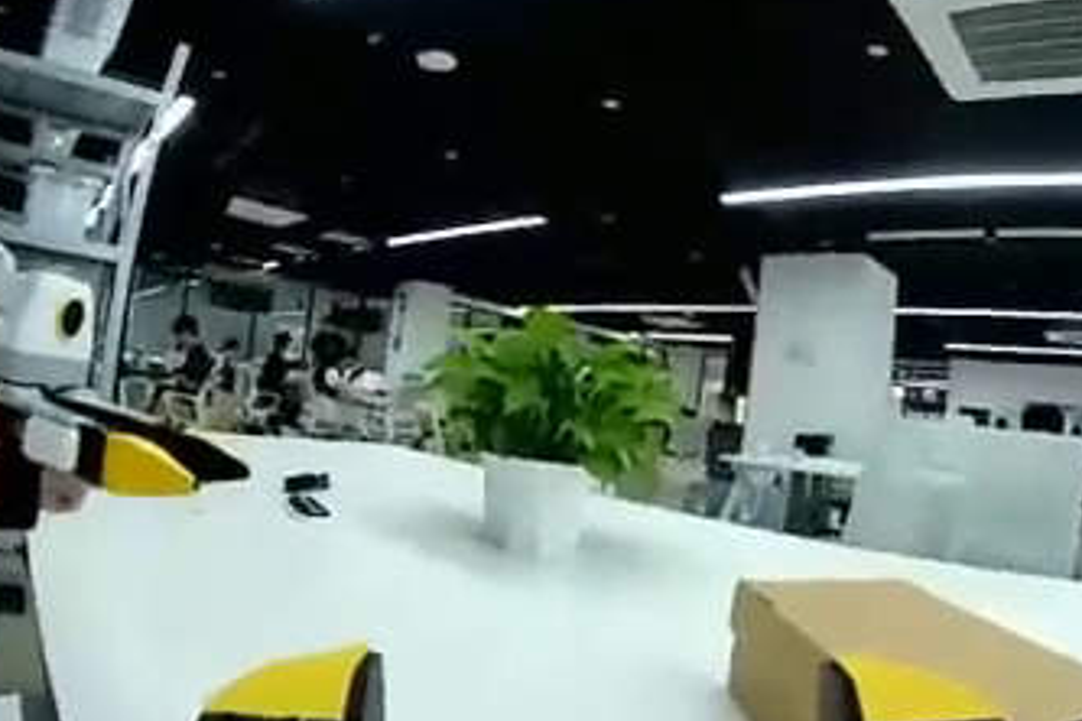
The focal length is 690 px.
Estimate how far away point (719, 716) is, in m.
0.440
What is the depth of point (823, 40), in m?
2.640
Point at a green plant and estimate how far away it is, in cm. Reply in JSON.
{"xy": [534, 391], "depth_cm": 86.9}
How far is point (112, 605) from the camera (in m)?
0.437
